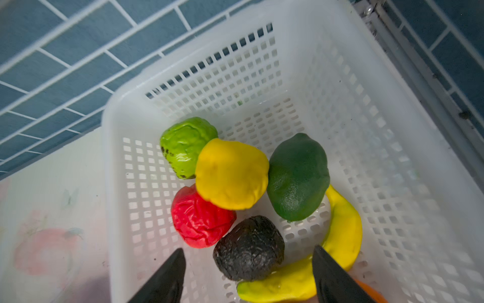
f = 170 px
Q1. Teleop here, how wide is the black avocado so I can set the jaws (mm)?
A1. 67

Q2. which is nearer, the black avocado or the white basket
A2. black avocado

